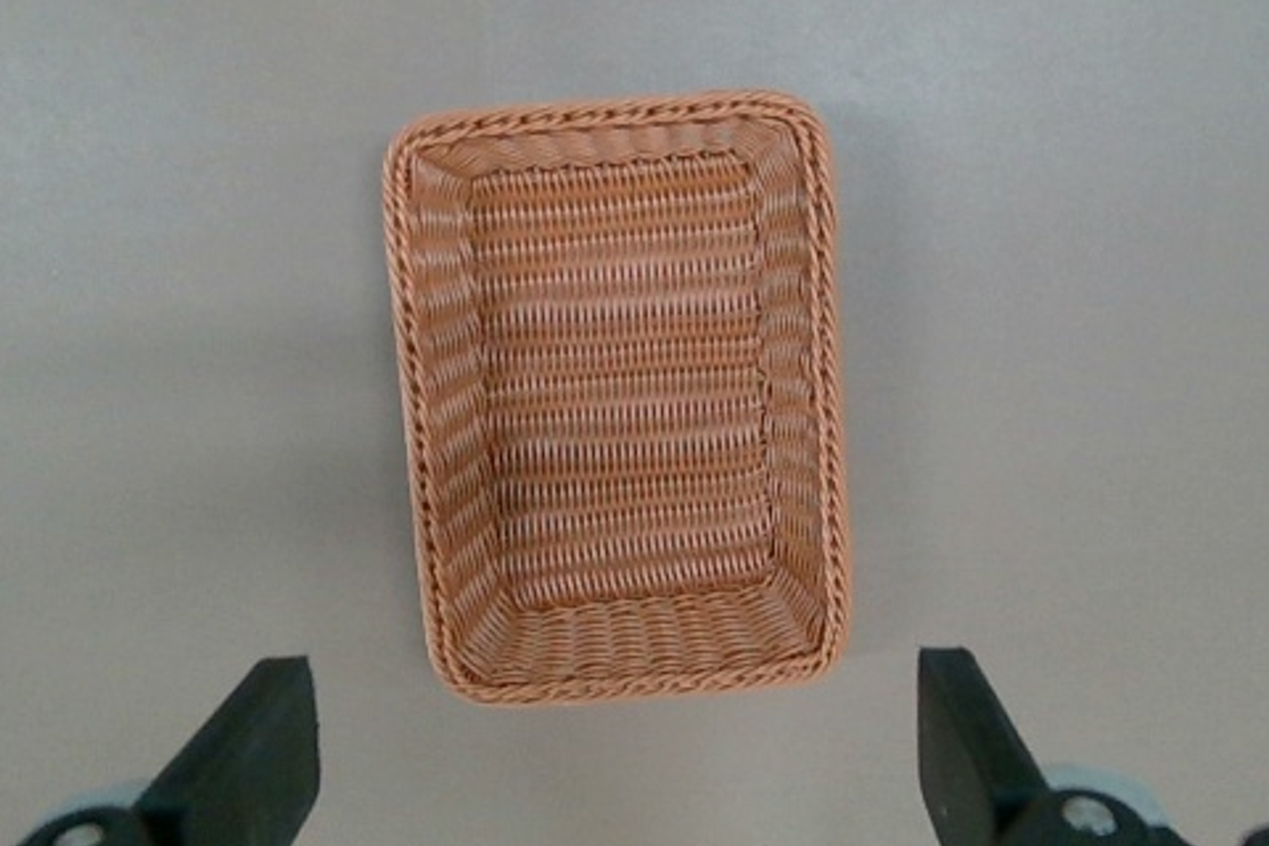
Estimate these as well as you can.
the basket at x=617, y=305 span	0.34 m
